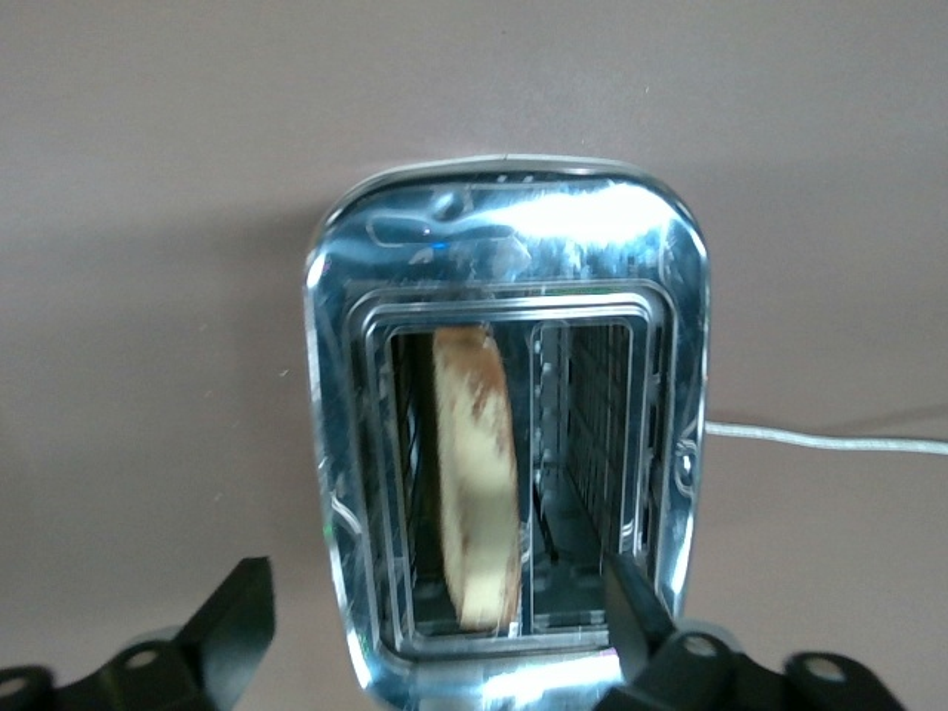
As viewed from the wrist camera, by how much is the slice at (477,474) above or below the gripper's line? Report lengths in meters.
I'd say 0.017 m up.
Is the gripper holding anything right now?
No, the gripper's fingers are open with nothing held between them.
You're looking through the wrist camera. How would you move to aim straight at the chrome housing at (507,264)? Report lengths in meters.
Go 0.021 m right and 0.087 m up.
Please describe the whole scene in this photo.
A shiny chrome two-slot toaster sits on a plain grey-brown surface, seen from above, with a slice of bread in its left slot and nothing in its right slot. A pale cord runs off to the right. Two black gripper fingers reach in from the bottom of the view.
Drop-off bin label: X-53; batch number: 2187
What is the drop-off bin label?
The drop-off bin label is X-53.
